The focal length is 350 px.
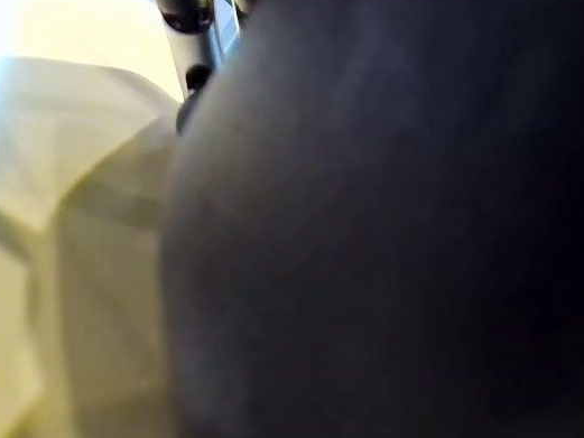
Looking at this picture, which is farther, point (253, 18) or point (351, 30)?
point (253, 18)

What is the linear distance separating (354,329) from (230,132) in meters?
0.07

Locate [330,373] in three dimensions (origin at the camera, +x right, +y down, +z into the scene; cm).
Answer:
(0.8, 3.3, 7.4)

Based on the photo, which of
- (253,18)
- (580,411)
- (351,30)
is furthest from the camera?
(253,18)

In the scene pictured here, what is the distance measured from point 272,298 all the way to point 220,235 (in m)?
0.03

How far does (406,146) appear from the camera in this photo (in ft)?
0.21

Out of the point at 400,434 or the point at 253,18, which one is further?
the point at 253,18

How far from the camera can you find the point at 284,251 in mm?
81

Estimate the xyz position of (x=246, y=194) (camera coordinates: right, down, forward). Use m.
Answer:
(-0.013, -0.007, 0.093)

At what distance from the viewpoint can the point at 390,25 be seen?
67 mm

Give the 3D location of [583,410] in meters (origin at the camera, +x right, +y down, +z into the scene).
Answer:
(0.043, 0.028, 0.051)

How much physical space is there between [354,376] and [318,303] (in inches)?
0.65

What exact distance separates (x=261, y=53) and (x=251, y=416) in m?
0.10

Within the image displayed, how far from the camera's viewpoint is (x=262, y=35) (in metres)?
0.09

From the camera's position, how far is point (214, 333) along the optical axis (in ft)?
0.32

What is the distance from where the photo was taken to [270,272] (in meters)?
0.08

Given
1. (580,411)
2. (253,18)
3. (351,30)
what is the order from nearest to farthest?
1. (580,411)
2. (351,30)
3. (253,18)

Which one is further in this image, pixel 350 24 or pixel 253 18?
pixel 253 18

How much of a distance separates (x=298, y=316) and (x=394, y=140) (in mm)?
42

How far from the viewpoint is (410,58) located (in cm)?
6.4

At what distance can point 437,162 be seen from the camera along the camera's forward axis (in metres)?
0.06

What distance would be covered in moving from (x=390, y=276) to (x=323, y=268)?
0.58 inches

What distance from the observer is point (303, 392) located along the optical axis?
0.08 m
